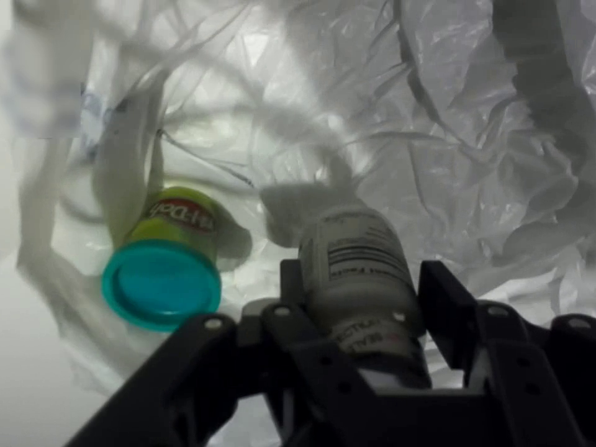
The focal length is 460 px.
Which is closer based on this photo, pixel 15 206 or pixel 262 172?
pixel 262 172

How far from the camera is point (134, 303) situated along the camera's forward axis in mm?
188

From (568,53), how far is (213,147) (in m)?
0.141

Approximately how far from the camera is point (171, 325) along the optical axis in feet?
0.646

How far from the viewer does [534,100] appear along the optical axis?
0.182 metres

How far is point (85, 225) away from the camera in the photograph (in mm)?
210

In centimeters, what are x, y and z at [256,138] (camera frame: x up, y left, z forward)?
(3.7, 1.8, 19.7)

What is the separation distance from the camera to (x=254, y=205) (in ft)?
0.696

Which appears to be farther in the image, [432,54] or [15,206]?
[15,206]

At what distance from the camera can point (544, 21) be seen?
16.8 cm

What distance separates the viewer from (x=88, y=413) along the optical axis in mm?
372

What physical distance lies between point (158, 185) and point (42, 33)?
7.7 cm

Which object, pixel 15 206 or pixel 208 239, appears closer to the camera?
pixel 208 239

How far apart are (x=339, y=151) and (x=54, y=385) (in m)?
0.301

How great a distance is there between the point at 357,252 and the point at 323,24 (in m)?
0.088

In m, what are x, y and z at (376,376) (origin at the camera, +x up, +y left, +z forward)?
(-0.040, -0.020, 0.120)

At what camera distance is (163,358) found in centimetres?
10.2

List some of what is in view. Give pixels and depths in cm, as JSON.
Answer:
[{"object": "small white bottle", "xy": [350, 248], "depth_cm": 15.1}, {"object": "teal-lidded cup", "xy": [162, 282], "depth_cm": 18.3}]
